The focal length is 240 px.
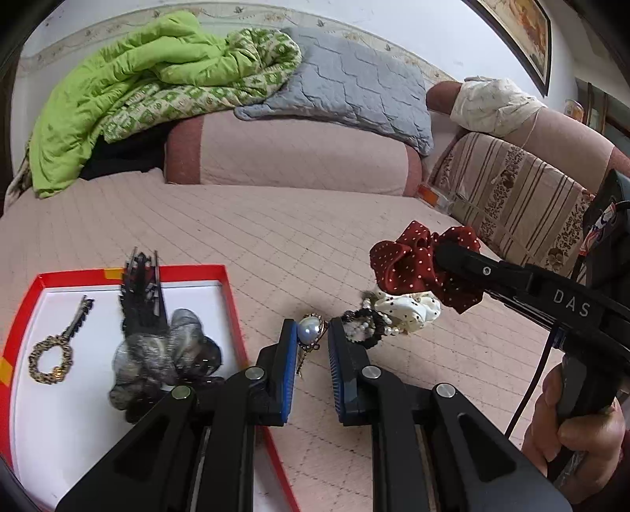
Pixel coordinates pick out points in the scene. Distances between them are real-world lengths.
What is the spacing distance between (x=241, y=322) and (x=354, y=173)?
0.561 m

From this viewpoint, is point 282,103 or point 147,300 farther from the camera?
point 282,103

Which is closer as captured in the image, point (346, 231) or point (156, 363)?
point (156, 363)

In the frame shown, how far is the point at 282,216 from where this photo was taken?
1.441 ft

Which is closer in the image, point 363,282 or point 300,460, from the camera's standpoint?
point 300,460

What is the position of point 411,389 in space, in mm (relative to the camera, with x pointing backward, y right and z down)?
(-71, 34, 44)

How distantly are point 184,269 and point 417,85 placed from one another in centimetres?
95.8

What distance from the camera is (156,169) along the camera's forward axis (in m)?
0.513

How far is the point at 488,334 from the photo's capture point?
28.8cm

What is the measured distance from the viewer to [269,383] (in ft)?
0.255

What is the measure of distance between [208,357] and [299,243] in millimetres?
252

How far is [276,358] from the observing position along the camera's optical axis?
90 millimetres

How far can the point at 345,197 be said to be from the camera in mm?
595

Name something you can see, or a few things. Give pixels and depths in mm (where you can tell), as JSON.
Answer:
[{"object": "quilted pink bed", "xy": [315, 228], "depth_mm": 429}, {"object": "gold ring-shaped clip", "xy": [51, 358]}, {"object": "cream dotted scrunchie", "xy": [414, 309], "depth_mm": 248}, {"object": "black-and-pearl bead bracelet", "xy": [365, 329]}, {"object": "shallow red-edged tray", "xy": [226, 292], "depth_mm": 241}, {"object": "gauzy grey-black scrunchie", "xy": [165, 354], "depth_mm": 125}]

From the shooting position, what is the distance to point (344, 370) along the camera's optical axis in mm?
80

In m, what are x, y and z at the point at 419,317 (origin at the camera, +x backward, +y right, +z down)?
(-0.248, 0.119, 0.061)

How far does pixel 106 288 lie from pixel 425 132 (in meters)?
0.936

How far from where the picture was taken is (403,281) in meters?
0.147
